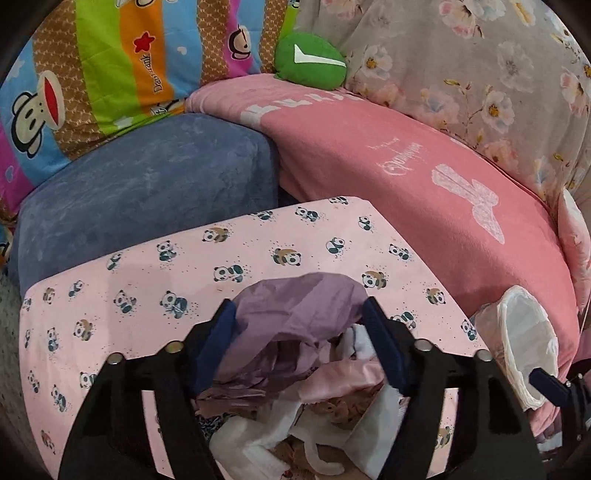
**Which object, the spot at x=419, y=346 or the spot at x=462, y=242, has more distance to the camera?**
The spot at x=462, y=242

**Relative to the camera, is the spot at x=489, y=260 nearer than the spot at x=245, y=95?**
Yes

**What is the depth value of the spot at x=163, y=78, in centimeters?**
Approx. 46.8 cm

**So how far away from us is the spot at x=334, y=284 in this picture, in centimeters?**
Approx. 12.6 cm

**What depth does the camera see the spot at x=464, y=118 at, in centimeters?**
Approx. 65.8 cm

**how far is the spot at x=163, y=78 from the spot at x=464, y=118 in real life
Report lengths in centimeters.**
Approx. 112.6 cm

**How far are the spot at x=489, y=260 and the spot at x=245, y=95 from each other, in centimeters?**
Approx. 78.4 cm

